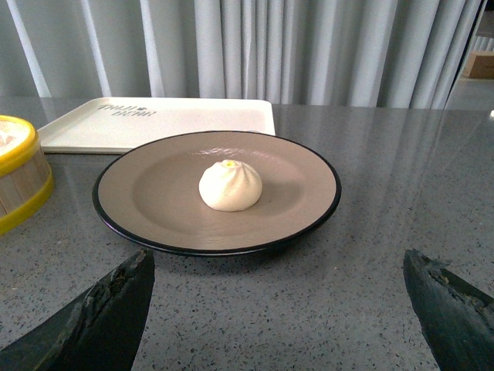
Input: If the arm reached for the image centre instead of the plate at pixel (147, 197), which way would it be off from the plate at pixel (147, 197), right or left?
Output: Right.
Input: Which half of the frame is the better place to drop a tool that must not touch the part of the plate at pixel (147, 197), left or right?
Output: Right.
